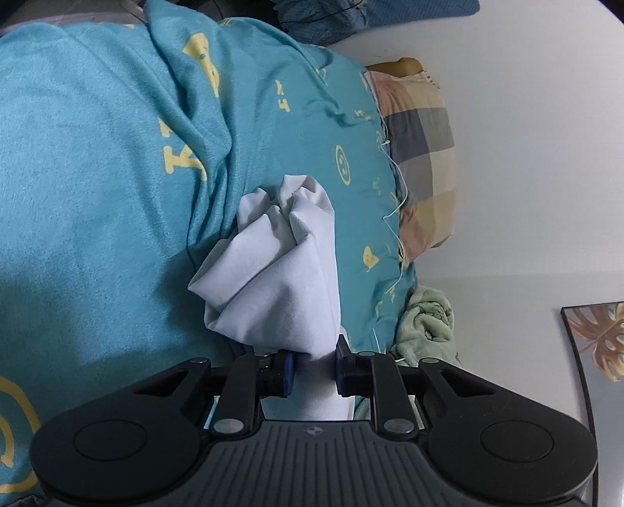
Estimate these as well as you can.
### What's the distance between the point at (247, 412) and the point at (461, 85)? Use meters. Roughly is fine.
1.38 meters

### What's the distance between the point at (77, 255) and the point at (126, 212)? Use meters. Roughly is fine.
0.04 meters

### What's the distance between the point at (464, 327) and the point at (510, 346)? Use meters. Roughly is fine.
0.25 meters

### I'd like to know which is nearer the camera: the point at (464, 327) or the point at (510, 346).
the point at (510, 346)

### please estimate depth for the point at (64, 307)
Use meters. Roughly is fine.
0.11 meters

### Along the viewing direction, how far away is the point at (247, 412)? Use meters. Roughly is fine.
0.07 meters

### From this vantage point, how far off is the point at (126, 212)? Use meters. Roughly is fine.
0.14 meters

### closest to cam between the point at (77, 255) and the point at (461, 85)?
the point at (77, 255)

